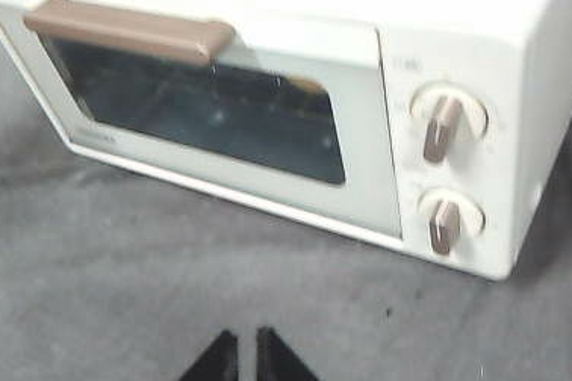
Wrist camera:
Let's figure out how wide the handle near 143,32 is. Reply in plain English. Maybe 25 mm.
